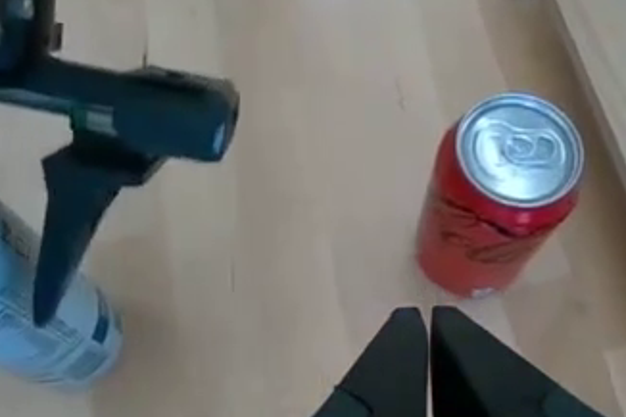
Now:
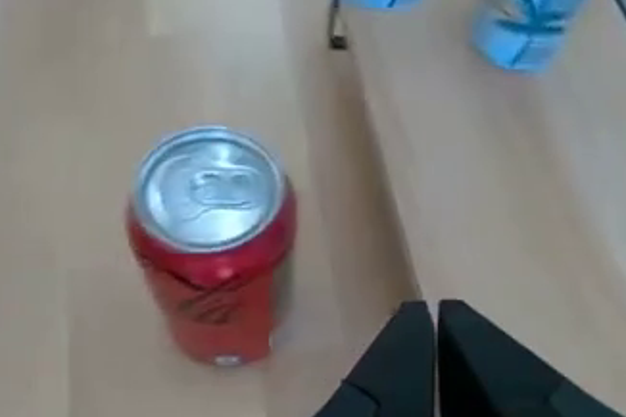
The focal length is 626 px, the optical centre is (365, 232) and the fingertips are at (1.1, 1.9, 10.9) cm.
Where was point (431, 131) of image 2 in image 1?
out of view
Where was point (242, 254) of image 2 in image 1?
[543, 212]
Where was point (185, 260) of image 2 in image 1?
[496, 210]
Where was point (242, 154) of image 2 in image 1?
[547, 121]
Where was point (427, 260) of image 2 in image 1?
out of view
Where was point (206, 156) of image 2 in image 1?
[516, 120]
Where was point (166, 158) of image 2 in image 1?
[481, 116]
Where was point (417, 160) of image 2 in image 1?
out of view
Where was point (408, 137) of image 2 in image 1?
[620, 82]
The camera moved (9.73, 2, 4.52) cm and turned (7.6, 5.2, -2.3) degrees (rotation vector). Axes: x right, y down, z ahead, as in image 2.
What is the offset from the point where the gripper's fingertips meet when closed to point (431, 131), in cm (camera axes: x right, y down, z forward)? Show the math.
In image 1: out of view, so can't triangulate
Estimated depth ≈ 36.0 cm
Right of the camera = (x - centre x) · depth / focal length = (431 - 365) · 36.0 / 626 = 3.8 cm
Down from the camera = (y - centre y) · depth / focal length = (131 - 232) · 36.0 / 626 = -5.8 cm
Offset = (right, down, depth) - fingertips = (3.8, -5.8, 36.0) - (1.1, 1.9, 10.9) = (2.7, -7.7, 25.1) cm
Is that point where the fingertips would close? no
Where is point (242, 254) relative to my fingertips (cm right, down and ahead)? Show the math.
In image 1: (543, 212)
Lens distortion: small
Without the rotation = (543, 212) rotated by (-7.6, -5.2, 2.3) degrees = (483, 301)
Parallax in x = 483 - 242 = 241 px
Pixels from centre = 483 - 365 = 118 px
Depth = (focal length · move right - pixels from centre · move ahead) / parallax = (626 · 9.73 - 118 · 4.52) / 241 = (6090.98 - 533.36) / 241 = 5557.62 / 241 = 23.1 cm
Right of the camera = (x - centre x) · depth / focal length = (242 - 365) · 23.1 / 626 = -4.5 cm
Down from the camera = (y - centre y) · depth / focal length = (254 - 232) · 23.1 / 626 = 0.8 cm
Offset = (right, down, depth) - fingertips = (-4.5, 0.8, 23.1) - (1.1, 1.9, 10.9) = (-5.6, -1.1, 12.2) cm
Is that point where the fingertips would close? no
